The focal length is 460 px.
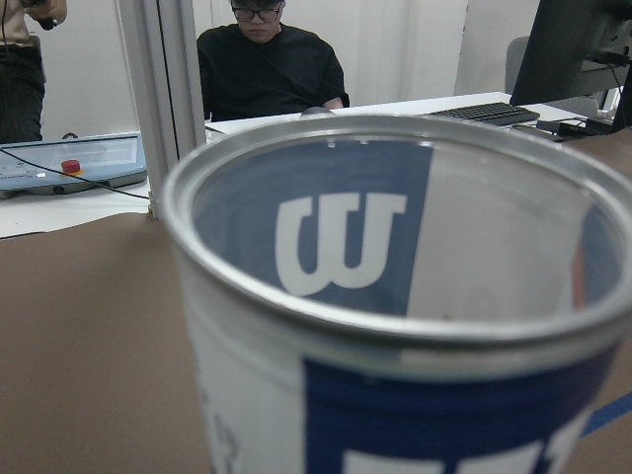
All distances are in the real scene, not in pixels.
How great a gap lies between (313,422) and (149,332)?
0.311 m

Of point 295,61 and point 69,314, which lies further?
point 295,61

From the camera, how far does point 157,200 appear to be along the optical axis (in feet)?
1.596

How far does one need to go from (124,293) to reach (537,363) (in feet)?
1.249

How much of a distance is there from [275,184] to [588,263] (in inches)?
3.28

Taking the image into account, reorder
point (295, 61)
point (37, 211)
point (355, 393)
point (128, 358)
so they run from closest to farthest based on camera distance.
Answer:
point (355, 393)
point (128, 358)
point (37, 211)
point (295, 61)

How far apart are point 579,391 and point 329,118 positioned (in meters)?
0.085

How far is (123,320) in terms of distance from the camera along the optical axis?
0.364m

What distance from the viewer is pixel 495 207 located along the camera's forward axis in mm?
166

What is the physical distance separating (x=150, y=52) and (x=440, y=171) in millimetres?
377

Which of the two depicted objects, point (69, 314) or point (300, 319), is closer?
point (300, 319)

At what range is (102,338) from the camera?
0.346 metres

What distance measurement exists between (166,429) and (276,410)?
23.7cm

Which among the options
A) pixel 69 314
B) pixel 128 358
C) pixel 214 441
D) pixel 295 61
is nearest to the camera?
pixel 214 441

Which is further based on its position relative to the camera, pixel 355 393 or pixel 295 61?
pixel 295 61

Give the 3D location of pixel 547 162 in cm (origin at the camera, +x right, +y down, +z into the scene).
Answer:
(8.3, -2.8, 16.5)

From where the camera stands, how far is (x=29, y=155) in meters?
0.885

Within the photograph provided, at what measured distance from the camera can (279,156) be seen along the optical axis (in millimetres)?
115

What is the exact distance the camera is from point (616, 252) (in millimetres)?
105

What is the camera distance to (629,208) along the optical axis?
0.106 meters

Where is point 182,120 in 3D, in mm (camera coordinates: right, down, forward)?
(-134, -118, 459)

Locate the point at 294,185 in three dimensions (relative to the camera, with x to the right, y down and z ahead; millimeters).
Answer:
(-6, -14, 120)

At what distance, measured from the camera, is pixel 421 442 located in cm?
6.8
